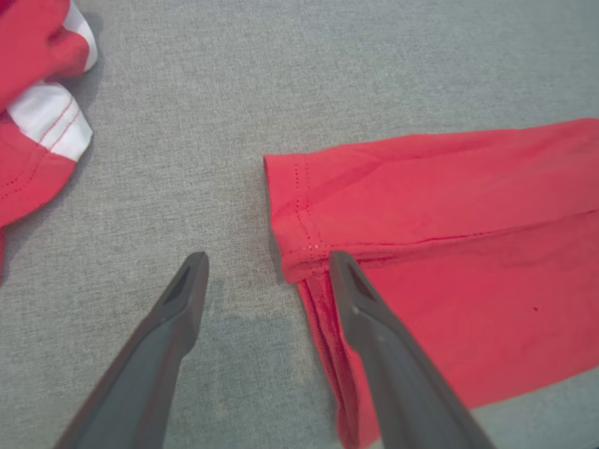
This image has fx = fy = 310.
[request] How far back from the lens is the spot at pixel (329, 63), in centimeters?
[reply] Maybe 19.1 centimeters.
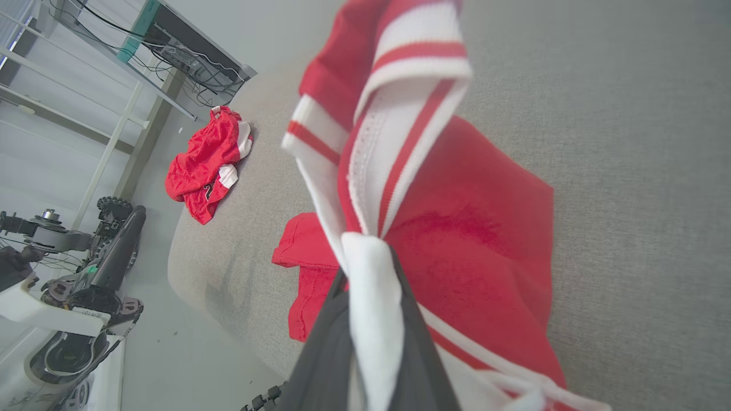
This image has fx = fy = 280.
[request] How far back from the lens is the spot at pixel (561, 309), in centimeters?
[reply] Maybe 17.3 centimeters.
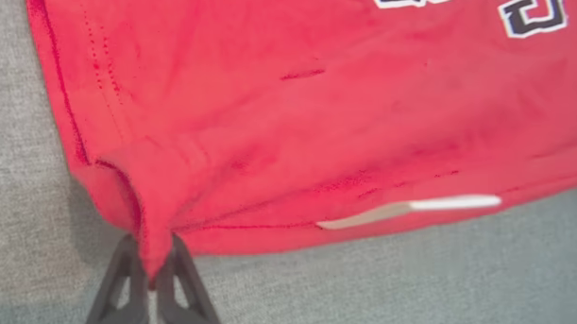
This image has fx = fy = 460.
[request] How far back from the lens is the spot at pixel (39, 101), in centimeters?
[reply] Maybe 14.0 centimeters.
